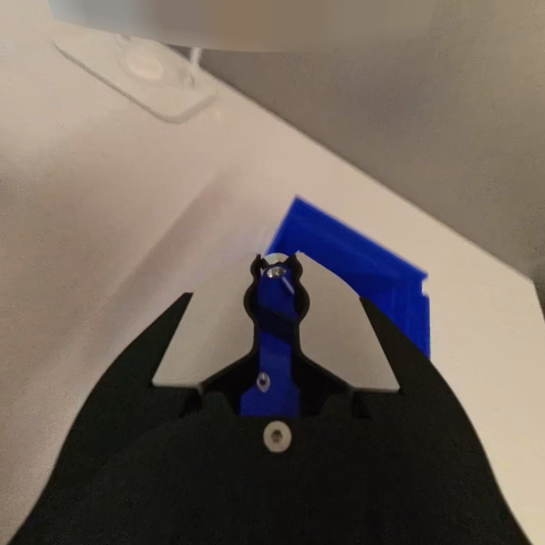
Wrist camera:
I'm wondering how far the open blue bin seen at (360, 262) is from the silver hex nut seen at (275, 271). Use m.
Straight line: 0.25 m.
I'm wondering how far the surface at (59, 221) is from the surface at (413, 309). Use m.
Straight line: 0.45 m.
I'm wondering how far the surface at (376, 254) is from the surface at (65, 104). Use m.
Straight line: 0.49 m.
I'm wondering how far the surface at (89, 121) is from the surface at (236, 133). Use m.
Straight line: 0.23 m.
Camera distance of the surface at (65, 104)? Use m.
Depth: 0.34 m.
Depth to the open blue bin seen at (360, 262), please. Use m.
0.35 m, roughly.
